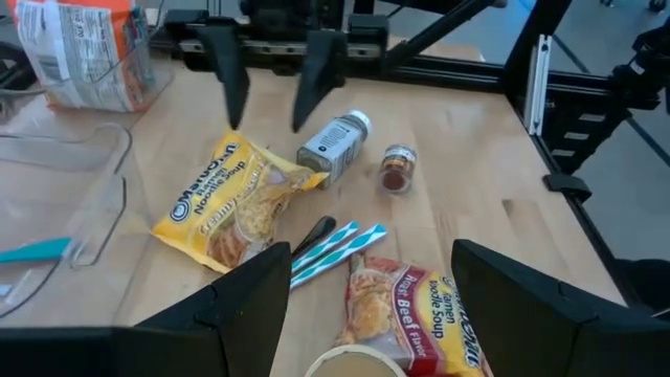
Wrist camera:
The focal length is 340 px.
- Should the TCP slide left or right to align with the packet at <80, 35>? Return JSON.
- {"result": "left"}
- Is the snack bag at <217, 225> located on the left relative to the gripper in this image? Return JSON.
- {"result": true}
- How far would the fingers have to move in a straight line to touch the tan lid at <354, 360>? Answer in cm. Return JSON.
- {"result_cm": 10.0}
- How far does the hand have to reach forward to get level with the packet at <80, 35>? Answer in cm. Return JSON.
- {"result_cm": 31.1}
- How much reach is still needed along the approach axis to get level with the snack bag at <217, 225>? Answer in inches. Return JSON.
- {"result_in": 6.8}
